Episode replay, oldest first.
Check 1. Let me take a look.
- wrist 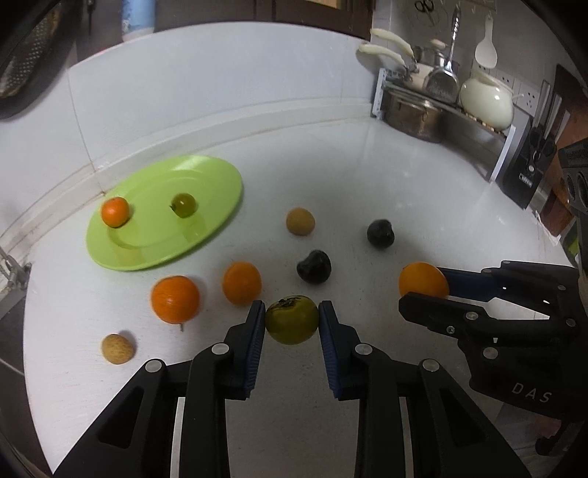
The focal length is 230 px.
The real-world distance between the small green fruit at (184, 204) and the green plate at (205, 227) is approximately 0.04 m.
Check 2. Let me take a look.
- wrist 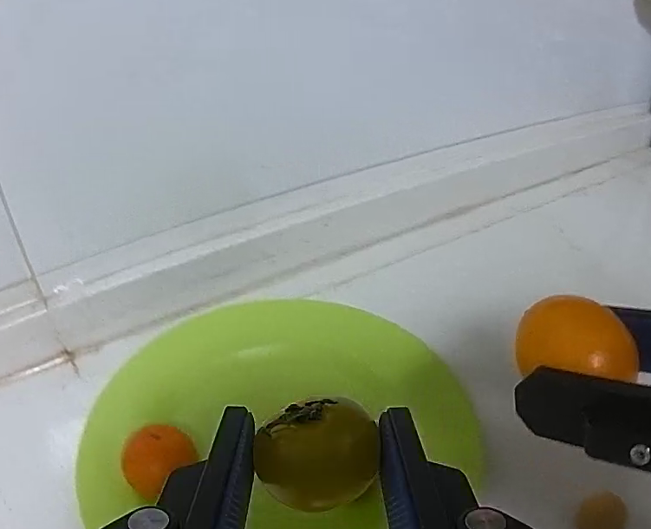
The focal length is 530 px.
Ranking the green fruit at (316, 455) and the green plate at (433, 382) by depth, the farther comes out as the green plate.
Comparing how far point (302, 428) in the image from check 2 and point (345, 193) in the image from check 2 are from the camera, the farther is point (345, 193) in the image from check 2.
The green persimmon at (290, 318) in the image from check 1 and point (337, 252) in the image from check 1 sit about 0.12 m from each other.
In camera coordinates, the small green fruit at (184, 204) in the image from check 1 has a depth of 0.22 m.
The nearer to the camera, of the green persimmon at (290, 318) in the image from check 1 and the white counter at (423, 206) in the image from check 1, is the green persimmon.
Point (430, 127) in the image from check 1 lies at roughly 0.44 m from the camera.
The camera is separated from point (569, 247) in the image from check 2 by 0.43 m.
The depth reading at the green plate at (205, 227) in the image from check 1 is 0.21 m.
